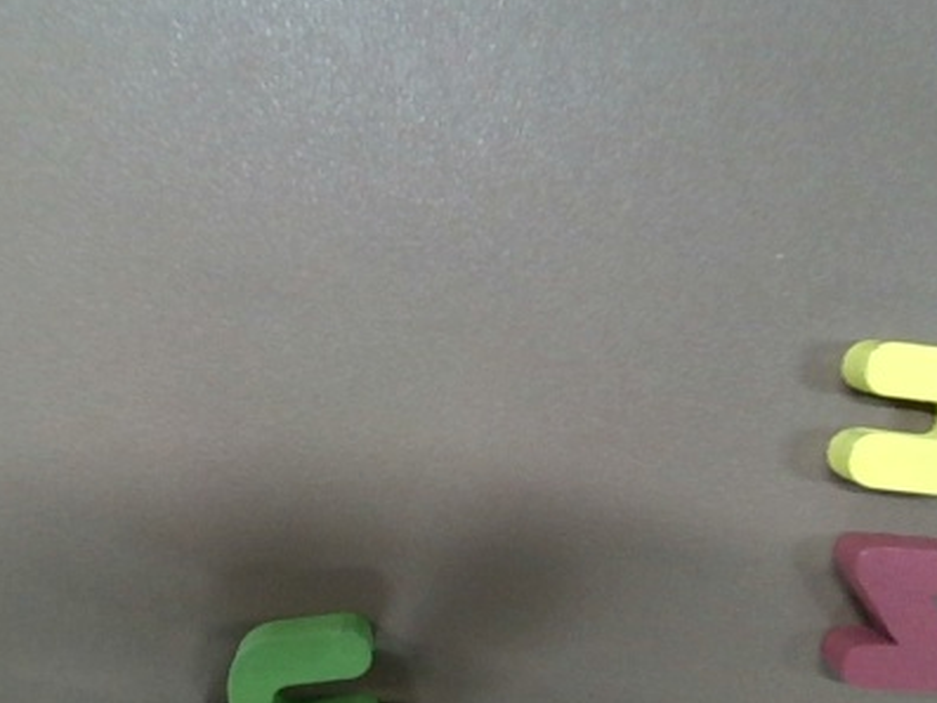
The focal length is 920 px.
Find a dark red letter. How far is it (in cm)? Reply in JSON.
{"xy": [900, 614], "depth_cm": 14.5}
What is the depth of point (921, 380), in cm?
13.9
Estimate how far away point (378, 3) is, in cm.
13.9
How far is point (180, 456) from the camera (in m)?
0.15
